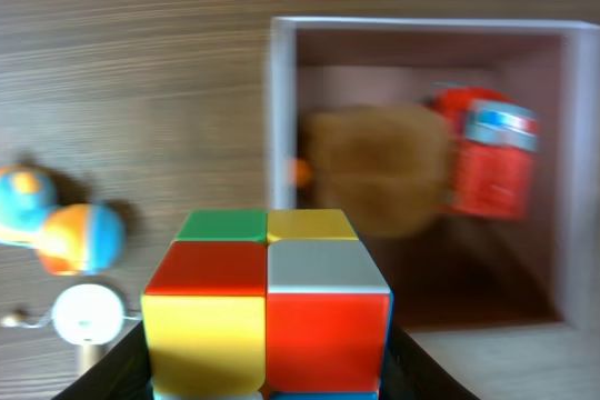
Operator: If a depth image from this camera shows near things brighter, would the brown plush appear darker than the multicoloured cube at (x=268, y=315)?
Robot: yes
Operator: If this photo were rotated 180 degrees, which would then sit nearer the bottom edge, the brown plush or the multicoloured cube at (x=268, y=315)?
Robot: the brown plush
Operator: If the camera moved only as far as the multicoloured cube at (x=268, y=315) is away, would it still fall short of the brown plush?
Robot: yes
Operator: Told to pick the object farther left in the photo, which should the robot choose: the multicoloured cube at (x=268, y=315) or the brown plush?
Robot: the multicoloured cube
